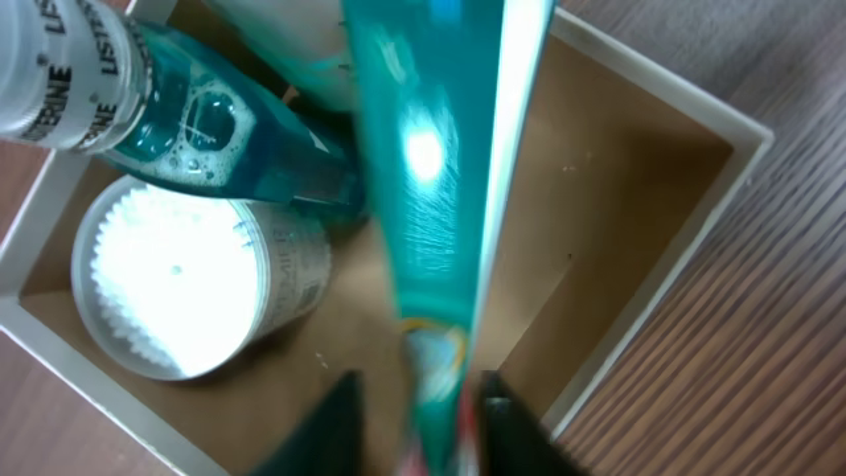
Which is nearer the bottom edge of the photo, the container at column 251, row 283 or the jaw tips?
the jaw tips
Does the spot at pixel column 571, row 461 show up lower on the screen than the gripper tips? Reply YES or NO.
YES
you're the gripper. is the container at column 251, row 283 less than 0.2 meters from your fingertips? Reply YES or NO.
YES
